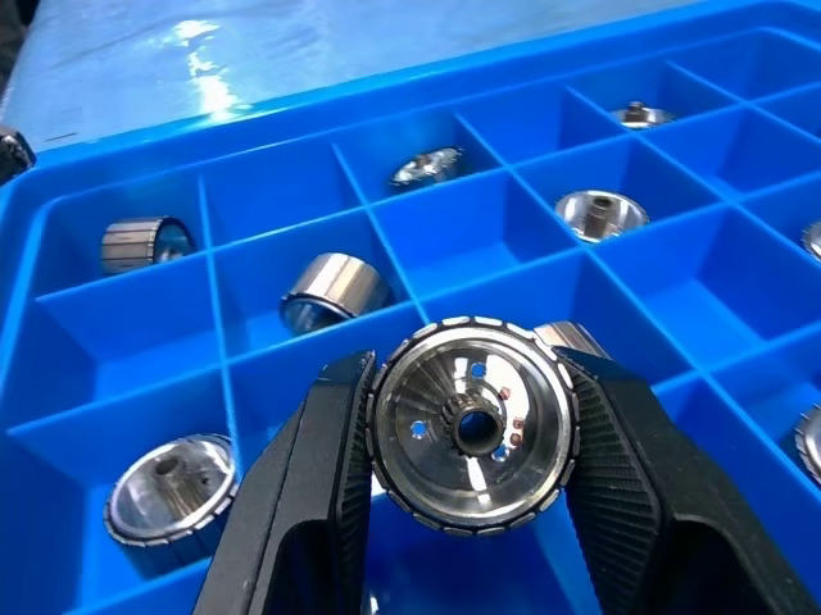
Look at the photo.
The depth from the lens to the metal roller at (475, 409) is 8.1cm.
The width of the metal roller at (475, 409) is 3.4cm.
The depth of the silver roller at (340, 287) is 15.7cm.
